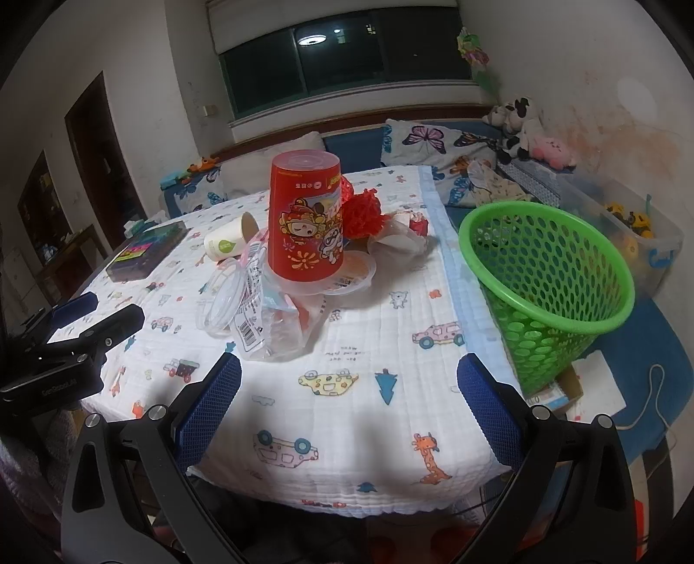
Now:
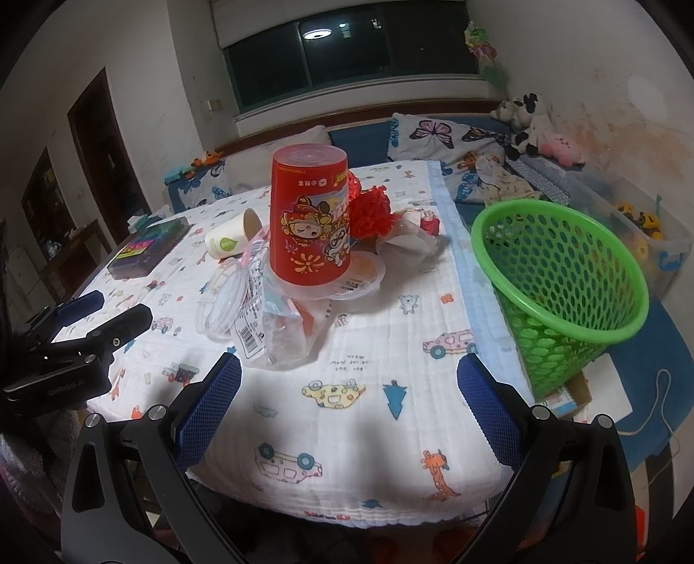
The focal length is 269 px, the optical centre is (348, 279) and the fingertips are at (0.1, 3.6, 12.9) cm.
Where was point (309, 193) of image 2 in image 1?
[305, 195]
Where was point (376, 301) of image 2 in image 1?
[368, 297]
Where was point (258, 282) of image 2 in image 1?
[256, 280]
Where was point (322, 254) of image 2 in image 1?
[317, 251]
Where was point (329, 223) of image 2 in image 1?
[324, 223]
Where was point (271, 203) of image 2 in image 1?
[270, 204]
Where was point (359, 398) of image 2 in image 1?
[353, 386]
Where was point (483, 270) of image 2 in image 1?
[470, 268]
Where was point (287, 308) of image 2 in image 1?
[284, 303]
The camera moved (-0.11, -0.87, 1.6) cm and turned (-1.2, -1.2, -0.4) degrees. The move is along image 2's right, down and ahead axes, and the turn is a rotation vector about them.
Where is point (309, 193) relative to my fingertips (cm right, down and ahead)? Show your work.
In image 1: (305, 195)
Lens distortion: small
With the camera's turn undone = (305, 195) rotated by (1.2, 1.2, 0.4) degrees = (311, 189)
Parallax in y = 189 - 193 = -4 px, too small to triangulate
Depth ≈ 17.7 cm
Right of the camera ≈ -2.7 cm
Down from the camera ≈ -5.9 cm
From the fingertips = (right, down, depth) - fingertips = (-2.7, -5.9, 17.7) - (0.1, 3.6, 12.9) = (-2.8, -9.5, 4.8) cm
Between the fingers? no
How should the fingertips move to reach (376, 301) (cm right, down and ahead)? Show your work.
In image 1: (368, 297)
Lens distortion: small
With the camera's turn undone = (368, 297) rotated by (1.2, 1.2, 0.4) degrees = (374, 292)
Parallax in y = 292 - 301 = -9 px, too small to triangulate
Depth ≈ 26.8 cm
Right of the camera = (x - centre x) × depth / focal length = (376 - 348) × 26.8 / 269 = 2.8 cm
Down from the camera = (y - centre y) × depth / focal length = (301 - 279) × 26.8 / 269 = 2.2 cm
From the fingertips = (right, down, depth) - fingertips = (2.8, 2.2, 26.8) - (0.1, 3.6, 12.9) = (2.7, -1.4, 13.9) cm
Between the fingers? no
